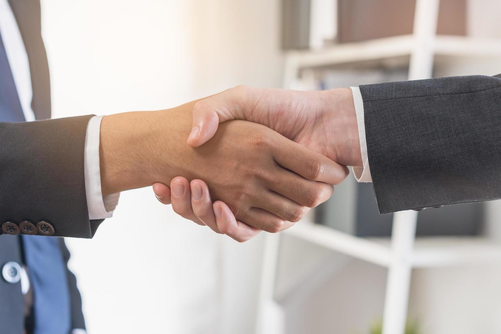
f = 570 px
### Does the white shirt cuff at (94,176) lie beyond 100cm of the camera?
No.

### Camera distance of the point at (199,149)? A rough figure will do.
Looks like 57cm.

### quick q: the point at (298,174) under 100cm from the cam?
Yes.

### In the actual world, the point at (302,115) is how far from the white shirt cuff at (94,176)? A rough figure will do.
It comes to 22cm.

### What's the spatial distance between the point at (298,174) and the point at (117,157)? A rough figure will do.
Best guess: 18cm.

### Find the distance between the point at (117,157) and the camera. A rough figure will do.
I'd estimate 57cm.

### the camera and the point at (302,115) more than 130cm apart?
No.

